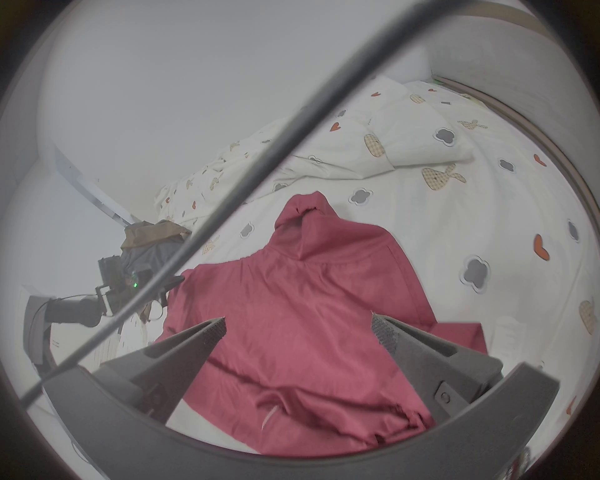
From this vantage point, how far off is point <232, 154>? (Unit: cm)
73.8 cm

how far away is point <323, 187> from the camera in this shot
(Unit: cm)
35.5 cm

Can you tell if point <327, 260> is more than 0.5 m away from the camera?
No

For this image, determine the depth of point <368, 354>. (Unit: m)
0.148 m

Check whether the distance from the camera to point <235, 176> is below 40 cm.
No

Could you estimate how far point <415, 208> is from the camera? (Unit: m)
0.224 m

